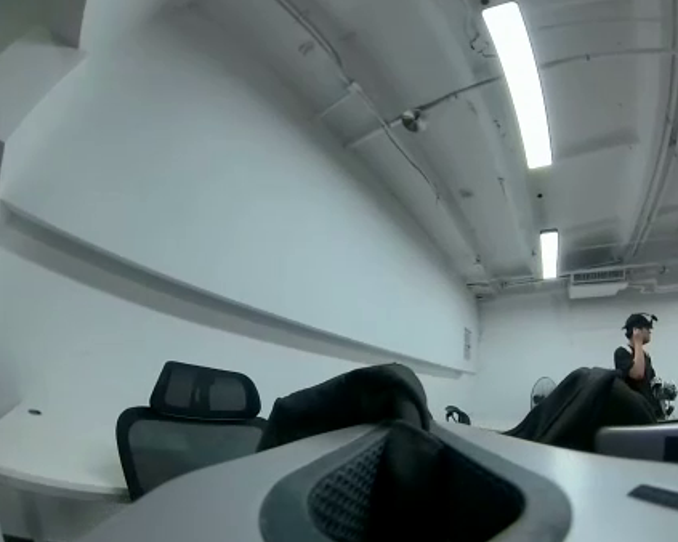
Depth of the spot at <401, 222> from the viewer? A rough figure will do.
243 centimeters
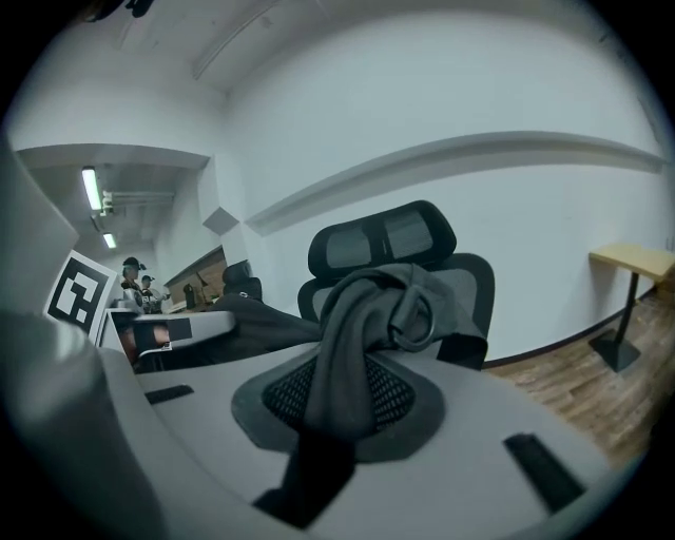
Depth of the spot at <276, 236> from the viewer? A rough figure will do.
118 centimeters
